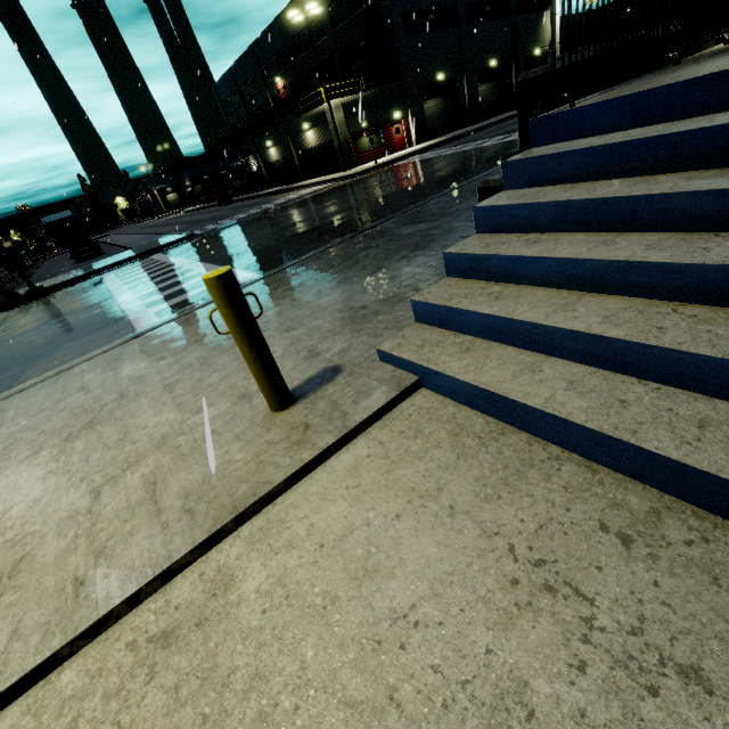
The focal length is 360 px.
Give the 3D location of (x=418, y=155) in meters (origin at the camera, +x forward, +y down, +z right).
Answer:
(26.38, -15.12, 3.92)

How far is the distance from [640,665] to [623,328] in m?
1.60

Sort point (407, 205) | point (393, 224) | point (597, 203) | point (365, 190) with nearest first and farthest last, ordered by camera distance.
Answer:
point (597, 203)
point (393, 224)
point (407, 205)
point (365, 190)

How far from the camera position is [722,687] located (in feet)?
3.88

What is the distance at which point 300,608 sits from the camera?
1.75 metres

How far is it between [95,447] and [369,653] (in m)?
3.17

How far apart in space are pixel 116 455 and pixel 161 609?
170 centimetres

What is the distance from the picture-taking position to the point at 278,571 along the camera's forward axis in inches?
76.7

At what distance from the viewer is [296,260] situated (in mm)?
7477

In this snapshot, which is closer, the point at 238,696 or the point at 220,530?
the point at 238,696

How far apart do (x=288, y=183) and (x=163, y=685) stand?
43237 millimetres

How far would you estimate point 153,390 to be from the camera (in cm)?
410

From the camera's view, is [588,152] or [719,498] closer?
[719,498]

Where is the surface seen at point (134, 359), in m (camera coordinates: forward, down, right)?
(5.14, -0.07, -3.24)

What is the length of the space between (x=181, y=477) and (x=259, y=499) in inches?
30.4

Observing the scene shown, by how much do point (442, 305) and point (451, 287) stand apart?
34 cm

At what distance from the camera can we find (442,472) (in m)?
2.20

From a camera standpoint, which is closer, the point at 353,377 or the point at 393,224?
the point at 353,377

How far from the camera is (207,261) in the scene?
1231 cm

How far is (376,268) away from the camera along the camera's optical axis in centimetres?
562

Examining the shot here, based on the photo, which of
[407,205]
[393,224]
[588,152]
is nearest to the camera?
[588,152]

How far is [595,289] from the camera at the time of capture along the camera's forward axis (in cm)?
250

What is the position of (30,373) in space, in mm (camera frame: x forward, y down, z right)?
(6957, 163, -6381)
